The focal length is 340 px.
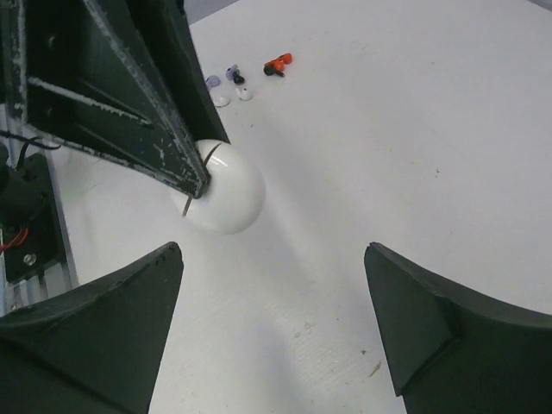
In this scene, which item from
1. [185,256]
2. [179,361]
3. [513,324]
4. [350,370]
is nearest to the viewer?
[513,324]

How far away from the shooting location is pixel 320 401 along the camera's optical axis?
28.2 cm

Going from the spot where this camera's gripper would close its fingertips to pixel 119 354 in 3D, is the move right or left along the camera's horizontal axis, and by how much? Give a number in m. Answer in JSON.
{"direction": "left", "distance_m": 0.041}

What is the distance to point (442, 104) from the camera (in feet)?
1.341

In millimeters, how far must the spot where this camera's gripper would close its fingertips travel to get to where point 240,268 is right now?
212

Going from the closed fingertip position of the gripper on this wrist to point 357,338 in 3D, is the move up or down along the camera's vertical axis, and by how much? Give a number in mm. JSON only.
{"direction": "down", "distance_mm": 98}

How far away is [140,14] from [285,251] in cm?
25.5

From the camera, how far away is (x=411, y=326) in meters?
0.101

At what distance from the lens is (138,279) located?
4.03 inches

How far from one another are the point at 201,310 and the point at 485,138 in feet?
1.189

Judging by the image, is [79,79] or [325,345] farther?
[325,345]

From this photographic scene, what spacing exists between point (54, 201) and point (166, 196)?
16.5 cm

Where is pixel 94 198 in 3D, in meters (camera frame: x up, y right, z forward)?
(0.014, -0.240, 0.437)

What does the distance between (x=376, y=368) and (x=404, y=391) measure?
20.1 cm

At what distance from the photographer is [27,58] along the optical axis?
0.123 metres

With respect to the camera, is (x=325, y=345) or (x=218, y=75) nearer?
(x=325, y=345)

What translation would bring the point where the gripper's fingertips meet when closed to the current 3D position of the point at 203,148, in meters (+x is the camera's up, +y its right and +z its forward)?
(0.045, -0.032, 0.000)

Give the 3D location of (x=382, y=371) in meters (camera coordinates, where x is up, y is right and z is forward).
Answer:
(-0.138, 0.090, 0.284)

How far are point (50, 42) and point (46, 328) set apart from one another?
0.381ft

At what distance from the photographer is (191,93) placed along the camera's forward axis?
0.506 ft

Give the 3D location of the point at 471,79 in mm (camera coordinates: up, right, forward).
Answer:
(163, 245, 419)

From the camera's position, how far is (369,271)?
145 mm

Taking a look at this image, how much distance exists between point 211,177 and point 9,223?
40.2cm

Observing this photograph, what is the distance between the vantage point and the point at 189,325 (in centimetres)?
33.3

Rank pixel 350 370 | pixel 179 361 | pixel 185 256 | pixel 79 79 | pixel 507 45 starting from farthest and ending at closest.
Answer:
pixel 507 45
pixel 185 256
pixel 179 361
pixel 350 370
pixel 79 79

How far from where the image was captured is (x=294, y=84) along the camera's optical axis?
0.472 meters

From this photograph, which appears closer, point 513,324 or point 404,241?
point 513,324
